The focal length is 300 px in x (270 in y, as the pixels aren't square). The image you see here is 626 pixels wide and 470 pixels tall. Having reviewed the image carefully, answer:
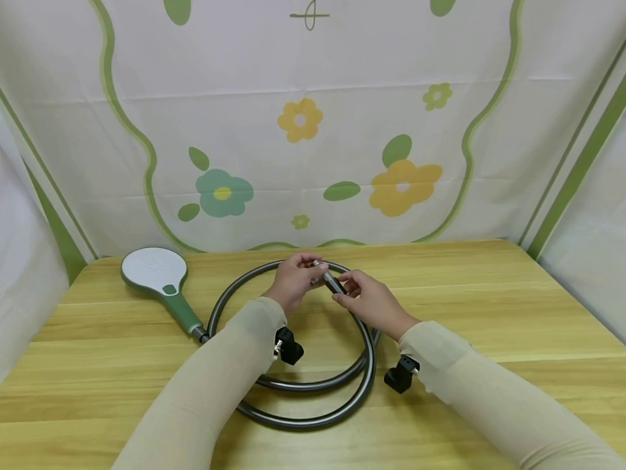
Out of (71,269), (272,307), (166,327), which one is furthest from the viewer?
(71,269)

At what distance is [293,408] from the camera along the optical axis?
1.391ft

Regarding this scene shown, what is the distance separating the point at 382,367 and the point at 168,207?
0.533m

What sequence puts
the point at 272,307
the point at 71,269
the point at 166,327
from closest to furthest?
the point at 272,307 → the point at 166,327 → the point at 71,269

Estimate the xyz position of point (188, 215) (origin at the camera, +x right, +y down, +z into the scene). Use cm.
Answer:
(-27.6, -4.7, 64.6)

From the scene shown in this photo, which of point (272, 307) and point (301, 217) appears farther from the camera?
point (301, 217)

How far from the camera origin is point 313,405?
43.1 cm

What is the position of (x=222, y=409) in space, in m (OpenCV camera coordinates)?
(-0.092, 0.197, 0.299)

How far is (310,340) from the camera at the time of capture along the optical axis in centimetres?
52.0

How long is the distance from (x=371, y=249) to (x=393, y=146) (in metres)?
0.260

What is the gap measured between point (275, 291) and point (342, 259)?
10.86 inches

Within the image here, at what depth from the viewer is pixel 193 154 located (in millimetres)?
561

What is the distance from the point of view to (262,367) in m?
0.366

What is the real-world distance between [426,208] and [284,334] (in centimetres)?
47.0

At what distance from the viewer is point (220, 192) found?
0.618 m

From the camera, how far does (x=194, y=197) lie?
2.027ft

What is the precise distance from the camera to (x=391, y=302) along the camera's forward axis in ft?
1.477

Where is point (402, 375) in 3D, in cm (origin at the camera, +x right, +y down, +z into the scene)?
(11.7, 20.5, 41.4)

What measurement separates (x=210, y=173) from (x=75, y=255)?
372 millimetres

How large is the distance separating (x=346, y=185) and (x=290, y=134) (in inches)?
6.67

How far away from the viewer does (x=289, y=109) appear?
525 mm

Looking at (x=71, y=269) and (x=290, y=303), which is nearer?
(x=290, y=303)

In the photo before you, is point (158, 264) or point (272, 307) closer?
point (272, 307)
